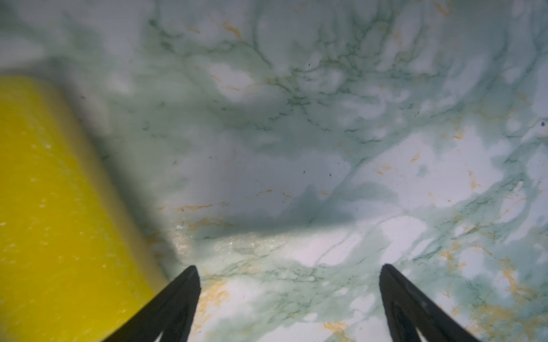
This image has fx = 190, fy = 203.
In the plane at right angles to the fingers, the tool must move to align with the yellow sponge by 96 millimetres to the left and 5 millimetres up.
